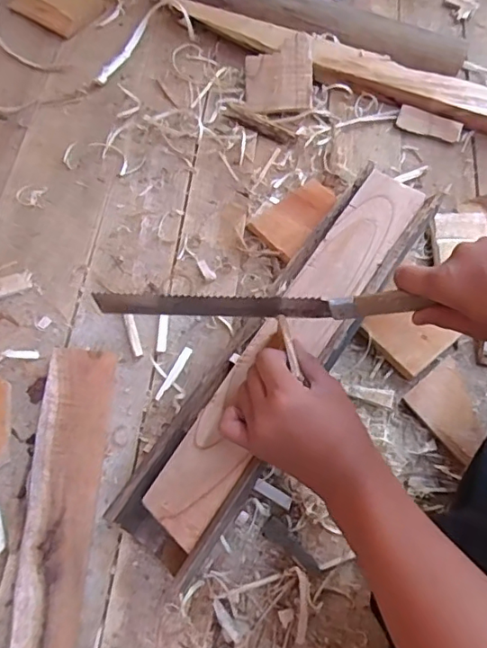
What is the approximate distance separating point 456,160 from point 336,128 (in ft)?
0.495

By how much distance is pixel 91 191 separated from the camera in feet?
2.092

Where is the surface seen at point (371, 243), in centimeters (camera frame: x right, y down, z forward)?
(12.1, -7.7, 51.1)

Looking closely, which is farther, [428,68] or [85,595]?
[428,68]

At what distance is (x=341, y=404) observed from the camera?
404 millimetres

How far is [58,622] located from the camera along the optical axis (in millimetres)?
438

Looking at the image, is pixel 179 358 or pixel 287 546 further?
pixel 179 358

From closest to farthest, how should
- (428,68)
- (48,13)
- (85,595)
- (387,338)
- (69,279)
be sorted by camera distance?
(85,595) < (387,338) < (69,279) < (428,68) < (48,13)

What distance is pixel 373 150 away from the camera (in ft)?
2.151

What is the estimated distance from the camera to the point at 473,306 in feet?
1.165

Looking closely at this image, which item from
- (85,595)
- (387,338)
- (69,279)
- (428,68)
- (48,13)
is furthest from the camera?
(48,13)

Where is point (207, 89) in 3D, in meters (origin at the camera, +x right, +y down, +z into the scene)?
(-0.046, -0.300, 0.689)

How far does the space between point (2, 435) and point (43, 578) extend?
0.132m

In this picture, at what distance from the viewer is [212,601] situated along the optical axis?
1.483 feet

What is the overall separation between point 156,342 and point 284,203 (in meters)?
0.208

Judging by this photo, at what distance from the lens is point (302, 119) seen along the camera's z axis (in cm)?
67.4

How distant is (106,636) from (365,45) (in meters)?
0.713

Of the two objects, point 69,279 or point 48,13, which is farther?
point 48,13

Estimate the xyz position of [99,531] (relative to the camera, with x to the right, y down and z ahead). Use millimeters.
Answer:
(-124, 179, 478)

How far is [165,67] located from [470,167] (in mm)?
411

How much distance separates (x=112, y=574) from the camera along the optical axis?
470 millimetres

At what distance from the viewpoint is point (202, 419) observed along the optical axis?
46.9cm

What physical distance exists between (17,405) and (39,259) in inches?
6.47
